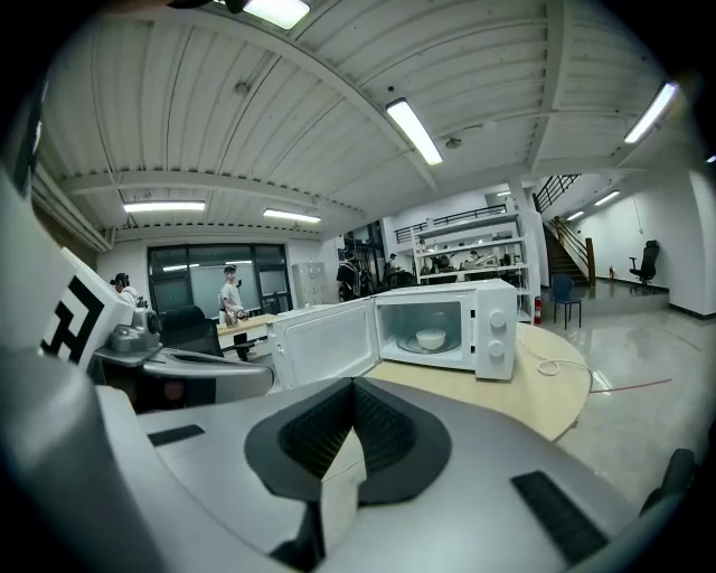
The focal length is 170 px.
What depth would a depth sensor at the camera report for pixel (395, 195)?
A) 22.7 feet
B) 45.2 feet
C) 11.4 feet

C) 11.4 feet

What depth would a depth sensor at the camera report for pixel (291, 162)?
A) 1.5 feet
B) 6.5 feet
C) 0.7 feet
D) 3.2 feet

B) 6.5 feet

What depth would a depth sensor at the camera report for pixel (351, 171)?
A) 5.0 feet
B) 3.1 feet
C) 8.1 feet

C) 8.1 feet

